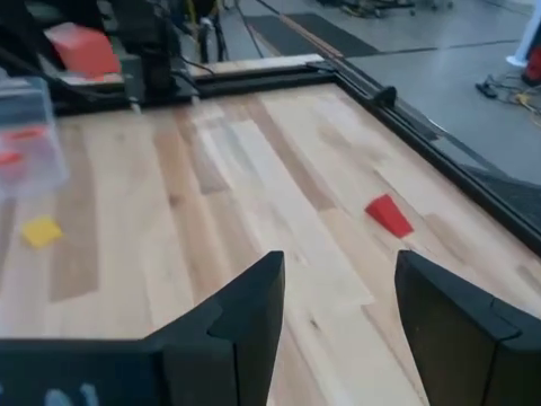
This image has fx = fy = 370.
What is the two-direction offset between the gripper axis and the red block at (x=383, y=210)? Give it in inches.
To center the red block at (x=383, y=210) on the tool axis, the gripper moves 3.5 in right and 4.6 in down.

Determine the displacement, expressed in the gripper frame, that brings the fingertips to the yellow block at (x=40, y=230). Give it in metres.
The hand-frame displacement from the fingertips to the yellow block at (x=40, y=230) is 0.319 m left, 0.118 m down and 0.285 m forward.

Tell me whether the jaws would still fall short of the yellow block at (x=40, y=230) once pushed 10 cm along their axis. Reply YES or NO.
YES

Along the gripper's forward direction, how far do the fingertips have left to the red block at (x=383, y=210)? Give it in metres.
Roughly 0.348 m ahead of the tips.

